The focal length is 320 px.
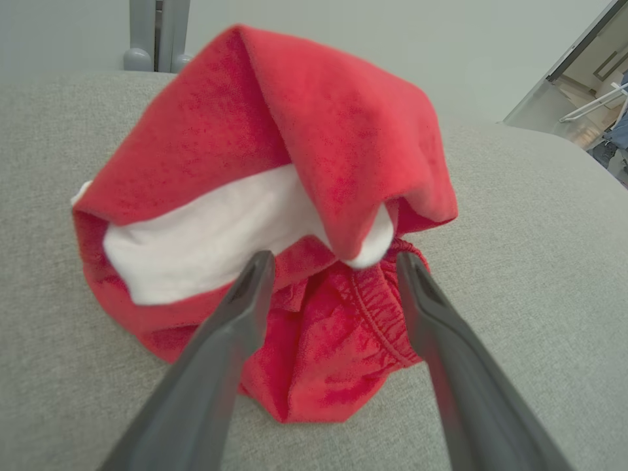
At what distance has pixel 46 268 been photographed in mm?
153

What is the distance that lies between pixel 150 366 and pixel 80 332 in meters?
0.035

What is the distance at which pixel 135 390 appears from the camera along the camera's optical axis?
13.3 cm

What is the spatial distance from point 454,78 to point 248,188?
2.597 ft

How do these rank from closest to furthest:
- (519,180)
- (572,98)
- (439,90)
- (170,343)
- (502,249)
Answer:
(170,343) → (502,249) → (519,180) → (439,90) → (572,98)

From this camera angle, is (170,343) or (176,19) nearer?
(170,343)

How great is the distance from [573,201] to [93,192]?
529mm

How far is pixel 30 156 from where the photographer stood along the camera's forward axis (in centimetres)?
18.8

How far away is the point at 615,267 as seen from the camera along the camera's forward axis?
353mm

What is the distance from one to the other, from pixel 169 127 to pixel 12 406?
129 mm

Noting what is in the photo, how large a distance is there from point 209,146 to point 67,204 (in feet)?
0.435

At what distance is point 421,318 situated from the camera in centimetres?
8.2

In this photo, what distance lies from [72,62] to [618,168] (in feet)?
8.926

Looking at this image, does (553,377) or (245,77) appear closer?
(245,77)

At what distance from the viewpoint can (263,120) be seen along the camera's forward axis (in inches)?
3.68

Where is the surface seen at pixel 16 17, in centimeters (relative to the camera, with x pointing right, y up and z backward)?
(-37.9, 27.8, -39.1)

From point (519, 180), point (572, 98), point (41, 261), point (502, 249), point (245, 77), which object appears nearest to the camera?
point (245, 77)

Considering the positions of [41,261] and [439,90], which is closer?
[41,261]

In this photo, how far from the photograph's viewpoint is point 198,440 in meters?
0.059

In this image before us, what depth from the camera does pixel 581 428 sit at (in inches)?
8.09

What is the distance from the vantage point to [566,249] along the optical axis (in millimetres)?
331

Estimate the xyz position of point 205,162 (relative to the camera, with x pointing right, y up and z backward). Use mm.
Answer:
(-32, 21, -95)

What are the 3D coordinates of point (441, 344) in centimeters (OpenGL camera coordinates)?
(2.9, -2.5, -7.3)
